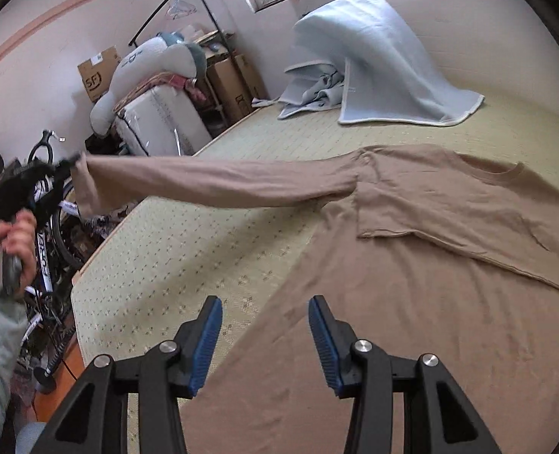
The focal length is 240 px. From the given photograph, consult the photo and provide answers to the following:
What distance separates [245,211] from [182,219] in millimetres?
176

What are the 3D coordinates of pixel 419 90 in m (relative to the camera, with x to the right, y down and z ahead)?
(0.408, -0.399, 0.503)

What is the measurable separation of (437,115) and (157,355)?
2.309 ft

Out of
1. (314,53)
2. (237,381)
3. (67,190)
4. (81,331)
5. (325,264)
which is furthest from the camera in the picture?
(67,190)

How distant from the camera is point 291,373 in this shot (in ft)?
0.68

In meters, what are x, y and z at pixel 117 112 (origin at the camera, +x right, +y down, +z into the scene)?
(-0.821, -0.608, 0.885)

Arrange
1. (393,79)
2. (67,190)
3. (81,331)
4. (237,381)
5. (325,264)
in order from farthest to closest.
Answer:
(67,190), (393,79), (81,331), (325,264), (237,381)

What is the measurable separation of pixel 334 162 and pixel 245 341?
1.200 feet

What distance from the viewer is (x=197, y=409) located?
0.20m

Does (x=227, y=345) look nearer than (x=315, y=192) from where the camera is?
Yes

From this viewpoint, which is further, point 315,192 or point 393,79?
point 393,79

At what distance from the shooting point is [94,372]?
4.9 centimetres

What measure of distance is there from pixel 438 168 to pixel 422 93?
1.146 feet

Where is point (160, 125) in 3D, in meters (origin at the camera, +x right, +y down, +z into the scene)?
(-0.564, -0.502, 0.950)

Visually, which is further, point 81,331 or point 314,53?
point 314,53

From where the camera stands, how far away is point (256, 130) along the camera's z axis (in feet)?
2.56

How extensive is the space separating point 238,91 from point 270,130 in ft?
2.46

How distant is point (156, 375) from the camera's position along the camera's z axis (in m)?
0.06

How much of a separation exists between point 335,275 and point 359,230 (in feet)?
0.26

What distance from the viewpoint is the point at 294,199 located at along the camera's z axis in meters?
0.37

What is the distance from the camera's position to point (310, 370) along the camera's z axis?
0.20 meters

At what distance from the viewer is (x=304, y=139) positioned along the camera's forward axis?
585mm

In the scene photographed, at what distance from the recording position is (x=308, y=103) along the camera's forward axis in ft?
2.55
